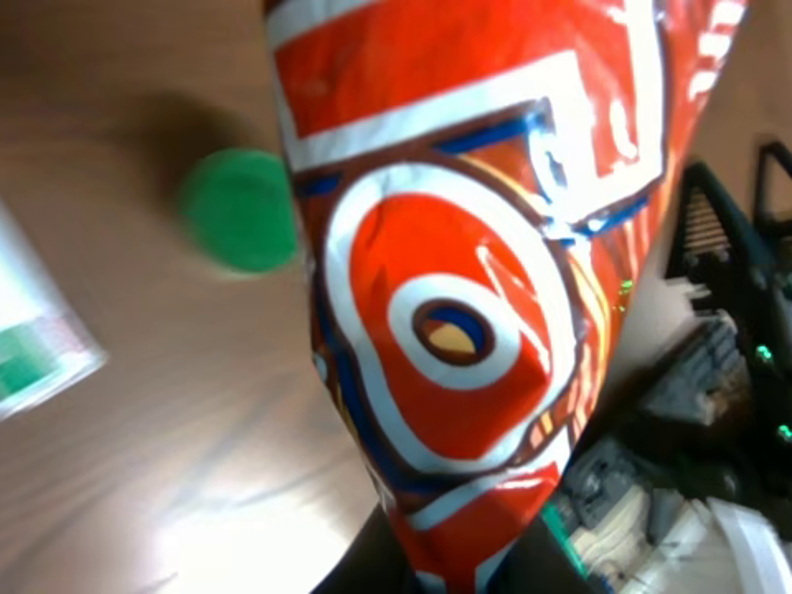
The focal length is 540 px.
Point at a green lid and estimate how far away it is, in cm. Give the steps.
Position in the image: (235, 192)
Edge pixels: (228, 151), (249, 271)
Size in the image = √((249 - 228)² + (271 - 151)²) = 122 px
True size ≈ 6.3 cm
Depth = focal length × true size / size in the image = 540 × 6.3 / 122 = 27.9 cm
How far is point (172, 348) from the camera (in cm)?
33.9
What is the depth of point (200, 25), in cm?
34.7
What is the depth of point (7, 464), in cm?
29.5
